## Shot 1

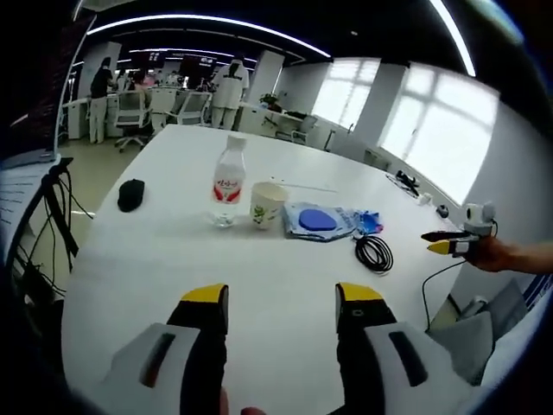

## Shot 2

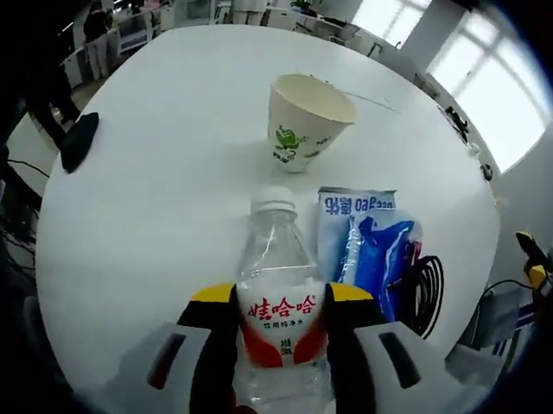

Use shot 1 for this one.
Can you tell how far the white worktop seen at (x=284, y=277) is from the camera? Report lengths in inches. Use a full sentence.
The distance from the camera to the white worktop seen at (x=284, y=277) is 11.7 inches.
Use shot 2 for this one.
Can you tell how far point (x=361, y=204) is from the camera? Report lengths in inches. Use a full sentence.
The range from the camera to point (x=361, y=204) is 6.4 inches.
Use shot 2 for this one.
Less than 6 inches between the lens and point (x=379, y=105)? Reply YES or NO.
NO
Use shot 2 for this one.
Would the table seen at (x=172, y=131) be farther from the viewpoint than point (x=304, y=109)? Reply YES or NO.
YES
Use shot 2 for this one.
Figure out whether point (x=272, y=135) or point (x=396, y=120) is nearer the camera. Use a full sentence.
Of point (x=396, y=120) and point (x=272, y=135), the shallower in depth is point (x=272, y=135).
